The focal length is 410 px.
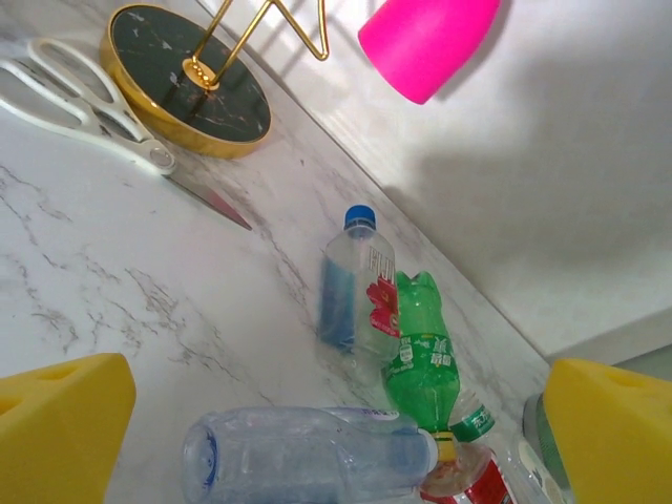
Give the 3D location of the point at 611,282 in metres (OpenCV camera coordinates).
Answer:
(0.384, 0.045, 0.565)

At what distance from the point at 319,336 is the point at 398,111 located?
0.30m

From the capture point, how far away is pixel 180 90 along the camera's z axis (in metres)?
0.34

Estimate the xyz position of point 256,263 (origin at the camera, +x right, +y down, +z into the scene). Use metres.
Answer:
(-0.062, 0.010, 0.329)

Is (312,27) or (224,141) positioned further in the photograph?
(312,27)

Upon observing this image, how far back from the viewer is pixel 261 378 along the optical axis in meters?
0.28

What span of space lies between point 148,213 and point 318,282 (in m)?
0.15

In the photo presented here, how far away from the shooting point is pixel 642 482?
0.220 ft

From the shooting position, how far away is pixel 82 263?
0.23 meters

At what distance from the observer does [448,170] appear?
52.1 cm

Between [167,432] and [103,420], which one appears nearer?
[103,420]

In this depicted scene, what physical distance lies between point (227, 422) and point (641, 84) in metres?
0.49

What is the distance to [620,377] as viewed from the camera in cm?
8.2

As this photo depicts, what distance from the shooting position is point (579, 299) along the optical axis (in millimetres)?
595

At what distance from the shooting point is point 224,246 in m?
0.31

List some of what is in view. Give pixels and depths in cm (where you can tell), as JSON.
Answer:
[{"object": "bench", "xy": [106, 274], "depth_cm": 24.0}, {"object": "blue-capped bottle", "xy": [355, 284], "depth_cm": 32.2}, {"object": "clear bottle", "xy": [315, 457]}]

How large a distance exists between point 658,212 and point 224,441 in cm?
54.7

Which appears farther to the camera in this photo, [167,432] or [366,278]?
[366,278]
